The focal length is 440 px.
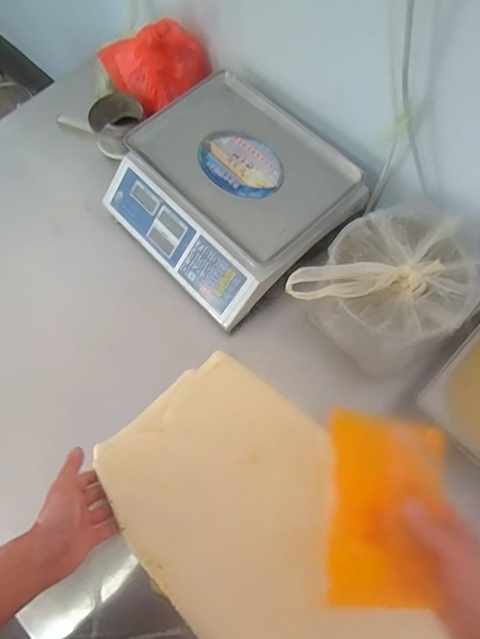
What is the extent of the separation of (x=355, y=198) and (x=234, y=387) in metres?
0.356

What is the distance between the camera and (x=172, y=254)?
715 millimetres

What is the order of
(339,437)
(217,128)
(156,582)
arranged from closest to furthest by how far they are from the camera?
(339,437), (156,582), (217,128)

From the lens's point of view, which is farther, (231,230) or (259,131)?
(259,131)

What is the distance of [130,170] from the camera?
0.732 m

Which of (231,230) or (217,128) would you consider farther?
(217,128)

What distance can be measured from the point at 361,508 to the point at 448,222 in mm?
410

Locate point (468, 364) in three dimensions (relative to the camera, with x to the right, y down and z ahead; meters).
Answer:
(0.344, 0.068, 0.656)

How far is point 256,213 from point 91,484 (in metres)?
0.459

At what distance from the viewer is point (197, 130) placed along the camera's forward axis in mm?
720

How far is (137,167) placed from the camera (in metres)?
0.719

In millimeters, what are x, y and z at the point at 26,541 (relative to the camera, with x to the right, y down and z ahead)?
(-228, 237, 466)

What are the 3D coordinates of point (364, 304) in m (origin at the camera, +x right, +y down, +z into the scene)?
(0.170, -0.021, 0.594)

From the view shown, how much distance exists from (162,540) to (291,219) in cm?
51.7

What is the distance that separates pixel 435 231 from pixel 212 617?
0.635m

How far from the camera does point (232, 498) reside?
2.218 ft

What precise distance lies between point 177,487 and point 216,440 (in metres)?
0.092

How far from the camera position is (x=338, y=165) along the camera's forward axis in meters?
0.699

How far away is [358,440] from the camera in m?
0.475

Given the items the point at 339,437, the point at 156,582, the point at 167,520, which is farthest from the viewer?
the point at 167,520

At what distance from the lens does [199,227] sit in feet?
2.233

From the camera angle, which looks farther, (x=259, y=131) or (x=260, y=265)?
(x=259, y=131)

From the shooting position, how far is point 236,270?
2.160 ft
